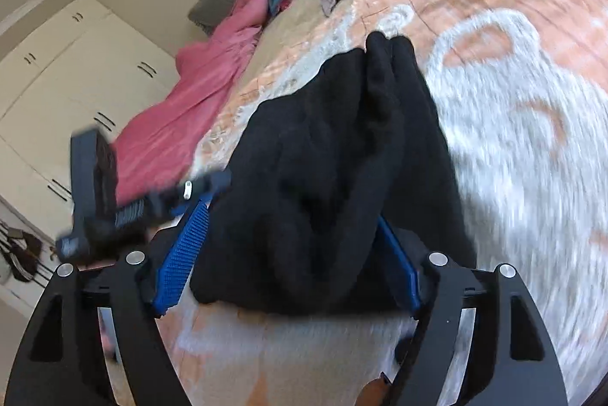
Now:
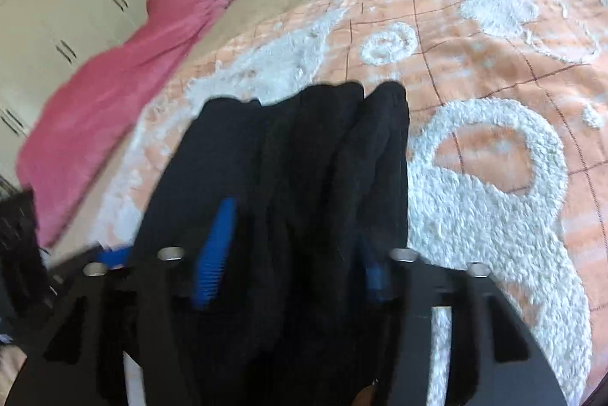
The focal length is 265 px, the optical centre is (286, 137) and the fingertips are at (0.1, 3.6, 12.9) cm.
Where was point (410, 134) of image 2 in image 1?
[422, 61]
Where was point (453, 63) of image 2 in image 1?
[440, 11]
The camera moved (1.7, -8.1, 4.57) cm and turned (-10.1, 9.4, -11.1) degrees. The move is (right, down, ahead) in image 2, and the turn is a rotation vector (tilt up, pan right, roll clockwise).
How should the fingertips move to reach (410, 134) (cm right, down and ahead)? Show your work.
In image 1: (422, 61)
Lens distortion: too large to triangulate
Estimated depth ≈ 16.5 cm
Right of the camera ≈ 8.4 cm
Down from the camera ≈ -0.2 cm
Offset = (right, down, depth) - fingertips = (8.4, -0.2, 16.5) - (0.1, 3.6, 12.9) = (8.3, -3.8, 3.6) cm
Between the fingers? no
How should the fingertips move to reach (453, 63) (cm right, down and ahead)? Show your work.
In image 1: (440, 11)
Lens distortion: too large to triangulate
Estimated depth ≈ 17.6 cm
Right of the camera ≈ 13.5 cm
Down from the camera ≈ -6.0 cm
Offset = (right, down, depth) - fingertips = (13.5, -6.0, 17.6) - (0.1, 3.6, 12.9) = (13.4, -9.6, 4.7) cm
Between the fingers? no
